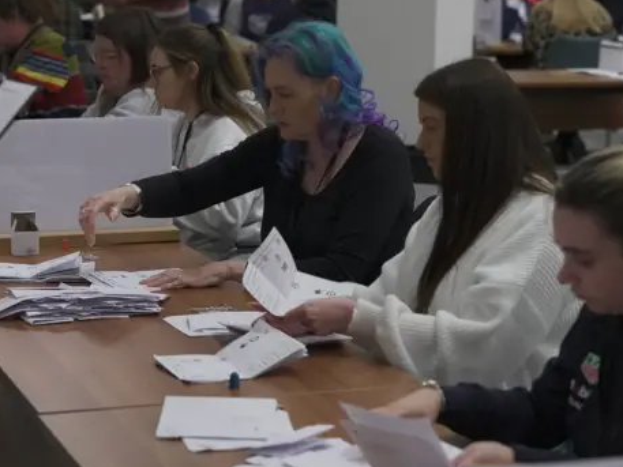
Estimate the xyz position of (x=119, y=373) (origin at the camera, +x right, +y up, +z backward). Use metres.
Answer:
(-0.35, -0.26, -3.93)

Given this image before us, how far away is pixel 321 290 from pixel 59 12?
6.15 m

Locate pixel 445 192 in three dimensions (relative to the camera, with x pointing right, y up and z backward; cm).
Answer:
(27, 8, -430)

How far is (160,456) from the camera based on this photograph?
3.19m

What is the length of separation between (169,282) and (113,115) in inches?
94.1

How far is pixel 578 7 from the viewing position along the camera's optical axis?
1617 cm

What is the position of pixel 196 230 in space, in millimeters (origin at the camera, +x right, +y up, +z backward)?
(-347, 8, -6549)

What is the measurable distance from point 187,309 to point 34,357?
714mm

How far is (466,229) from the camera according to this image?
424 cm

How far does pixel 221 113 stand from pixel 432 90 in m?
2.41

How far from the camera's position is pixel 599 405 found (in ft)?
10.6

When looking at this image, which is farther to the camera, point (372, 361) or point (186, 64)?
point (186, 64)

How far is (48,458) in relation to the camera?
3.48m

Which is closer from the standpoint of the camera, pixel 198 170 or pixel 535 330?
pixel 535 330

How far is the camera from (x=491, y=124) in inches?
166

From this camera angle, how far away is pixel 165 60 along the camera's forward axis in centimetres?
671

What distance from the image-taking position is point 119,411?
11.7 feet

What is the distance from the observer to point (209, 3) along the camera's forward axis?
637 inches

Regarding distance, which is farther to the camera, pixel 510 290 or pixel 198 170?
pixel 198 170

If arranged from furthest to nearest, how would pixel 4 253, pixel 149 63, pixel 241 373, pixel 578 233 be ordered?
pixel 149 63 > pixel 4 253 > pixel 241 373 > pixel 578 233

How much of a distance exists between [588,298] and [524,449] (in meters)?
0.24

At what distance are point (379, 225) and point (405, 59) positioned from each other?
7.18 meters

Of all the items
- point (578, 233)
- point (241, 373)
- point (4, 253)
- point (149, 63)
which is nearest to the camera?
point (578, 233)
